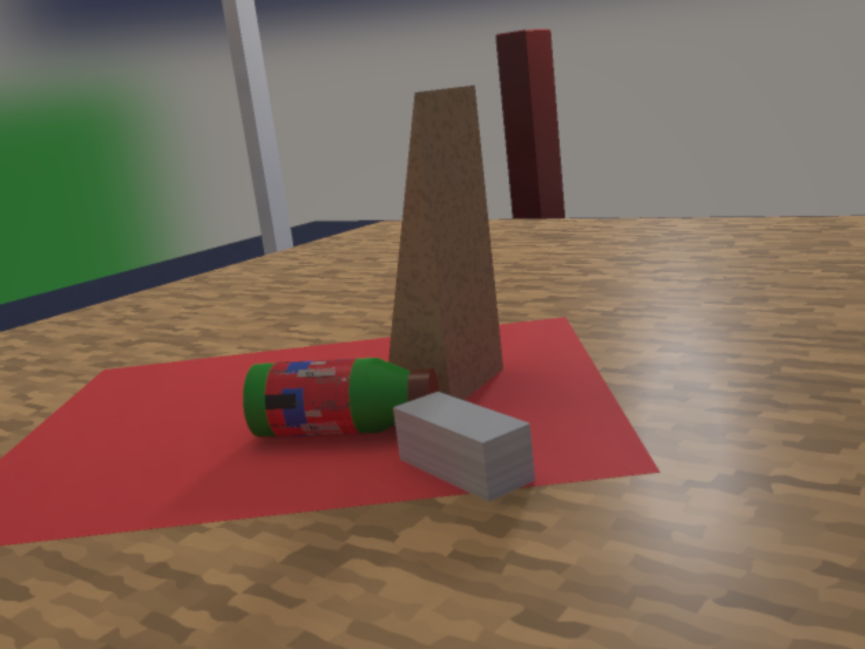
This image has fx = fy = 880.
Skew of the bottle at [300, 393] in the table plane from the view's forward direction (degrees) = 77
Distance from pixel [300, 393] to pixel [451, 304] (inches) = 4.5
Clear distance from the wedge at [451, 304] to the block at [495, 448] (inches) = 2.2
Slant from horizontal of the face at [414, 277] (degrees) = 90
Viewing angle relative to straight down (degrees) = 75
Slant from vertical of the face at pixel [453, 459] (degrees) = 0
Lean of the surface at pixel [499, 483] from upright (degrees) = 0
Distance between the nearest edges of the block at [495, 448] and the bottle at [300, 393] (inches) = 0.4
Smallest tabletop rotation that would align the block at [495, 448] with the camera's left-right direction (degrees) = 54
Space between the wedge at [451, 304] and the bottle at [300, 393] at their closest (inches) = 0.7
